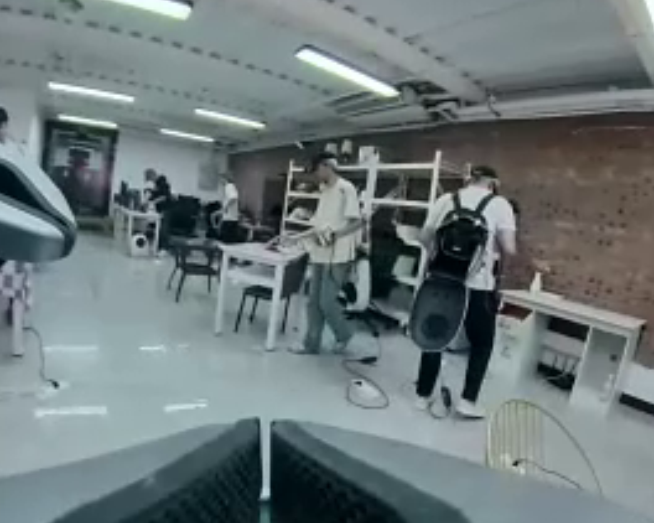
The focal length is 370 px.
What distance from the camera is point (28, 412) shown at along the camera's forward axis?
154.6 centimetres

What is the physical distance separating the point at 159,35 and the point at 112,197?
2915 millimetres

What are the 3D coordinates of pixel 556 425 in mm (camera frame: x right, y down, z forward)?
(1743, 1232, 2569)

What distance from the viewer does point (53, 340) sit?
237.2 centimetres

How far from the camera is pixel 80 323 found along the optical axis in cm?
281.2

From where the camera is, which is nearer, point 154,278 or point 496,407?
point 496,407

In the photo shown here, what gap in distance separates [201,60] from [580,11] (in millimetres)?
4088

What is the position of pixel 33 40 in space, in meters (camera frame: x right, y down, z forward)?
(-3.723, -2.851, 3.428)

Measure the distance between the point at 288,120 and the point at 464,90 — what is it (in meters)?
2.864

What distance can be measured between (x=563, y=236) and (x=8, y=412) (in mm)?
4734

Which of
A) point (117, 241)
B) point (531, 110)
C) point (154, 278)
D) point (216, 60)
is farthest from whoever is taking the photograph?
point (117, 241)

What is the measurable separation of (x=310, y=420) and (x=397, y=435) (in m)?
0.541

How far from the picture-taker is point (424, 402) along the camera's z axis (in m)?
2.713

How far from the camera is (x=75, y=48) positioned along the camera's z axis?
3761 millimetres

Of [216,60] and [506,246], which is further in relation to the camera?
[216,60]

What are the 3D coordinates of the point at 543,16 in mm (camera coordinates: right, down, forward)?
(1793, -1886, 2472)

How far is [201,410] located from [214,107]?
15.815ft

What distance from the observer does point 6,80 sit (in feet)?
13.655

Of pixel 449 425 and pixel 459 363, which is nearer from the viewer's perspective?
pixel 449 425

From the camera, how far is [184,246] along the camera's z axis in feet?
13.771

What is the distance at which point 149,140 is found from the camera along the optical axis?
17.570 feet

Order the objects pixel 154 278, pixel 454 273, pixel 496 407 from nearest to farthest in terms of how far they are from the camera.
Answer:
pixel 454 273, pixel 496 407, pixel 154 278

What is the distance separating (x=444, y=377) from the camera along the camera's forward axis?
10.543 feet
